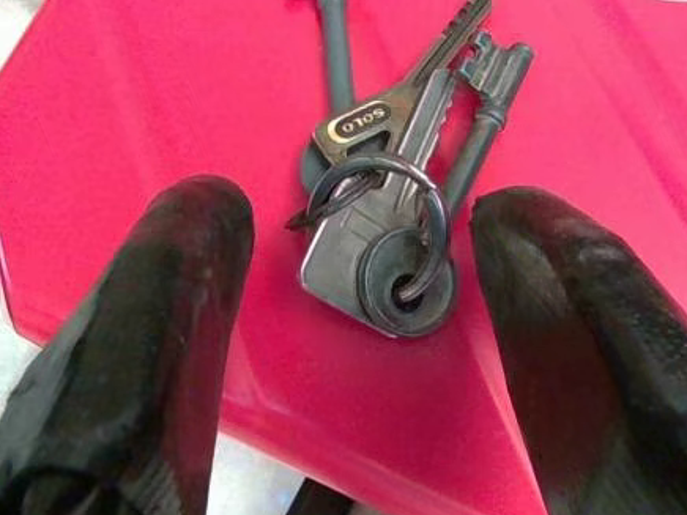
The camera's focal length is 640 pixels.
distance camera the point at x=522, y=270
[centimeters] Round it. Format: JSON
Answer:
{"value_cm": 8}
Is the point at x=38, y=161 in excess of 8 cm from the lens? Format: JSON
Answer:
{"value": true}
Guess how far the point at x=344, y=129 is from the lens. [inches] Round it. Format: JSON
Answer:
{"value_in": 5}
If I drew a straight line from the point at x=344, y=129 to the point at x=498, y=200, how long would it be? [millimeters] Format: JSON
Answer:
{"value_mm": 37}
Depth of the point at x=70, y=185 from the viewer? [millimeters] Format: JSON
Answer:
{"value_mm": 122}
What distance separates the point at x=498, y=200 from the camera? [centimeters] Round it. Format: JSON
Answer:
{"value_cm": 10}
